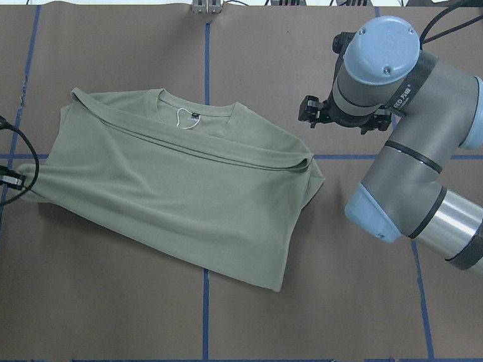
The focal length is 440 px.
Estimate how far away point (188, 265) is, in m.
0.817
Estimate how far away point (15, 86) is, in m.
0.950
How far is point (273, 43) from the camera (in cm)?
100.6
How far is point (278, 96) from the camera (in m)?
0.950
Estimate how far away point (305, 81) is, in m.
0.972
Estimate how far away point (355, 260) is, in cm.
82.6
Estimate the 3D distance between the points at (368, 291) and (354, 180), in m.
0.228
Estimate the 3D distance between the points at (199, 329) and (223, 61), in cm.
59.0
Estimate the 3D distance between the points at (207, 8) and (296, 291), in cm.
67.9
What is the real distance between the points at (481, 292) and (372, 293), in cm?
20.0
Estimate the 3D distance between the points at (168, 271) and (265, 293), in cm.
18.5
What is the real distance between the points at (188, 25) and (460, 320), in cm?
84.2
